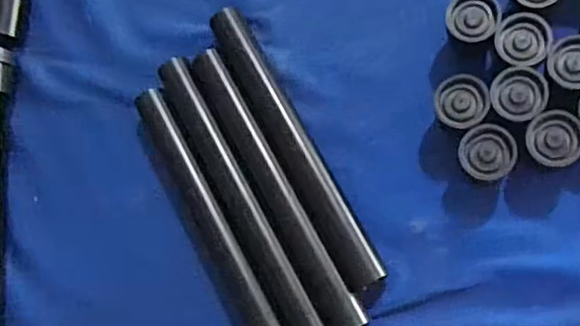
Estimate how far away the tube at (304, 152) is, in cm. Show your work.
Opposite edges: (218, 14), (370, 285)
True size ≈ 21.7 cm
Size in pixels = √((370 - 218)² + (285 - 14)²) = 311 px
Focal length ≈ 580 px
Distance = focal length · true size / size in pixels = 580 · 21.7 / 311 = 40.5 cm
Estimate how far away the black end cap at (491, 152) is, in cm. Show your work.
Opposite edges: (457, 152), (517, 152)
True size ≈ 4.0 cm
Size in pixels = 517 - 457 = 60 px
Distance = focal length · true size / size in pixels = 580 · 4.0 / 60 = 38.7 cm
